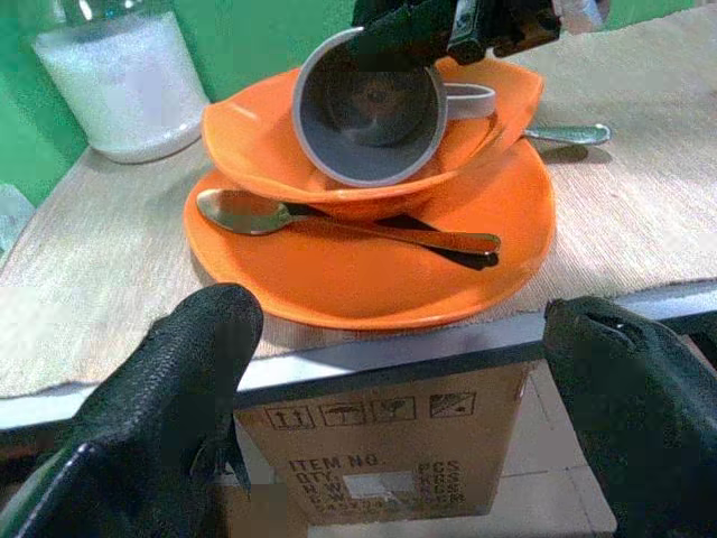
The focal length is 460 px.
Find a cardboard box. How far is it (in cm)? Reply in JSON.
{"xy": [381, 450], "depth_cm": 57.7}
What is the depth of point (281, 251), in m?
0.26
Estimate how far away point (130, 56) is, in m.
0.34
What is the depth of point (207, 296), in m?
0.09
